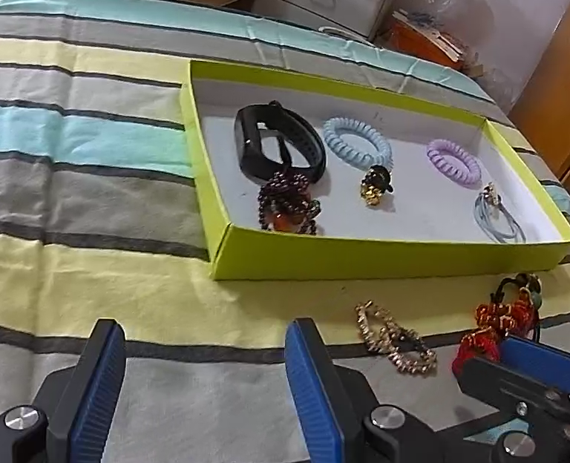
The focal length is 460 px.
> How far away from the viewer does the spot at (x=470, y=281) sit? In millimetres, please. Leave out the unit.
268
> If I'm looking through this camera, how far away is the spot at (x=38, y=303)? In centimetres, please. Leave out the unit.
15.8
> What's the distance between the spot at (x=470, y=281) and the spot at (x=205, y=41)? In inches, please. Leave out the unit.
11.3
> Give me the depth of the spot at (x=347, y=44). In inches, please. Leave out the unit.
18.6
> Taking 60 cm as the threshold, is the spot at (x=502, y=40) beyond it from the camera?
Yes.
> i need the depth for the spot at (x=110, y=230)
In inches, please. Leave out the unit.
7.7
